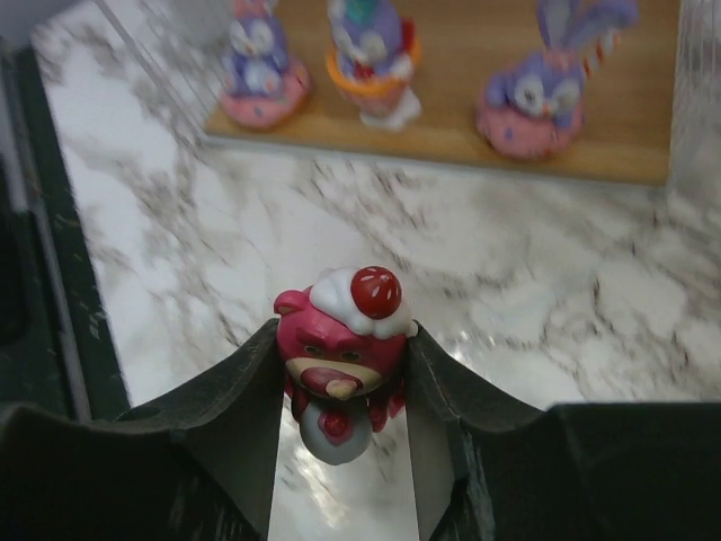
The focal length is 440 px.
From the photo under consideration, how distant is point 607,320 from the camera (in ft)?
0.69

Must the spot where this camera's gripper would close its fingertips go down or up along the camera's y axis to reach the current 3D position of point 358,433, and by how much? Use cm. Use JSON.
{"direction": "down", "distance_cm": 2.7}

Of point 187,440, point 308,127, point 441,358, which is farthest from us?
point 308,127

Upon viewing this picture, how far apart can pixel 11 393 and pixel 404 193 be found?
268 millimetres

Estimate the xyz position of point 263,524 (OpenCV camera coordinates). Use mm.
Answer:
(-25, 63, 109)

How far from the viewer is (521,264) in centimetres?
23.2

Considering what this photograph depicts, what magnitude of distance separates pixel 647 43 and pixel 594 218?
0.395 ft

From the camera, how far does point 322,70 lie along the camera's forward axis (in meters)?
0.31

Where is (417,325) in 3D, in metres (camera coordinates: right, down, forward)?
(0.016, 0.016, 0.133)

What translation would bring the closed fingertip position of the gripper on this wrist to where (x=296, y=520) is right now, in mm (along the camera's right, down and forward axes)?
(-25, 94, 54)

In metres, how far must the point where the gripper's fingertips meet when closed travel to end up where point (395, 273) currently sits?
0.10

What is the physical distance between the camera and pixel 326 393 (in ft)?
0.40

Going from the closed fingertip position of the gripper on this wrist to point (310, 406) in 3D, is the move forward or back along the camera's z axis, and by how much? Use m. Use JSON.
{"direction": "back", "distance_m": 0.020}

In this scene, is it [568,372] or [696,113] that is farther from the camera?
[696,113]

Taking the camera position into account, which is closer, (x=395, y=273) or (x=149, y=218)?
(x=395, y=273)

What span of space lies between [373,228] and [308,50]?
159 mm

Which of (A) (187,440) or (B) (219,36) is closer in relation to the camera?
(A) (187,440)

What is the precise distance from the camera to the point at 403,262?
0.25m

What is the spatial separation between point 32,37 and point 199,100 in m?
0.26

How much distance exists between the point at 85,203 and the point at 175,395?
0.30 m

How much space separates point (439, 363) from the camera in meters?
0.10

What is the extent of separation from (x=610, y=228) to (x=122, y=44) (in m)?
0.44

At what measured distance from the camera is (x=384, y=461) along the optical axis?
20.5cm

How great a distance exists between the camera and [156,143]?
33.6cm

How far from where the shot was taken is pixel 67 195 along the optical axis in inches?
13.13

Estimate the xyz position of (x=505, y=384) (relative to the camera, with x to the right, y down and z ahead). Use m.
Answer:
(0.067, 0.053, 0.208)

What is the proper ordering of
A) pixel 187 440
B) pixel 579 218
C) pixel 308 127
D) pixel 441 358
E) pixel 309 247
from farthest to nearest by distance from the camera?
pixel 308 127 → pixel 309 247 → pixel 579 218 → pixel 441 358 → pixel 187 440
